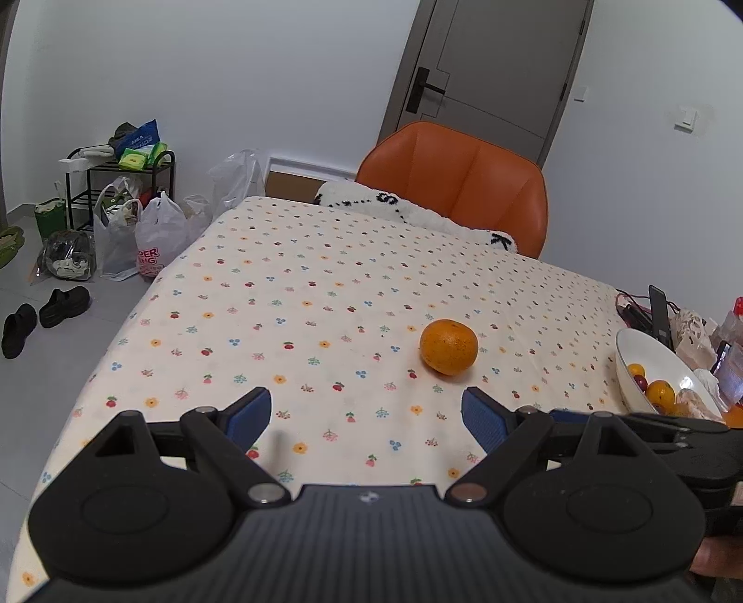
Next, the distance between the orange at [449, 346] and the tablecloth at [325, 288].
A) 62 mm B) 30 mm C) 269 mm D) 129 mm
D) 129 mm

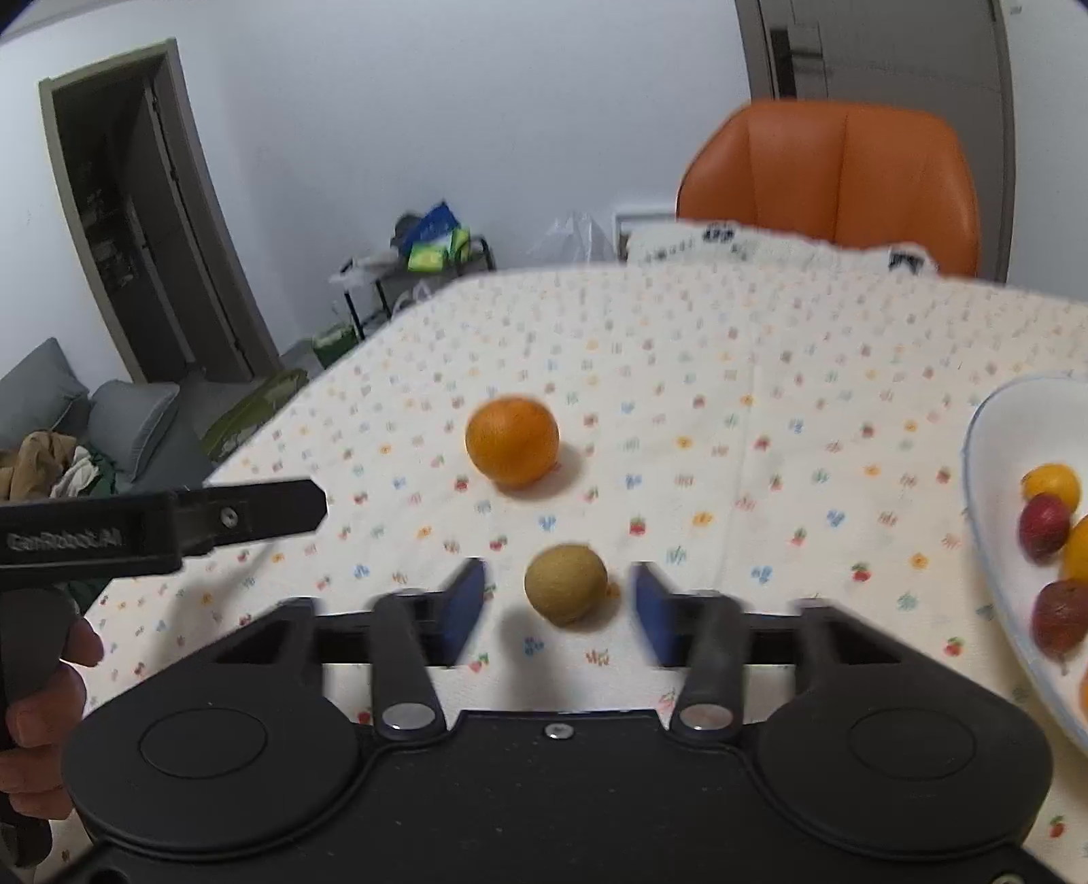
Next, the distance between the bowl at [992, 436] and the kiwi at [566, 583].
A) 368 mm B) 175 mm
B) 175 mm

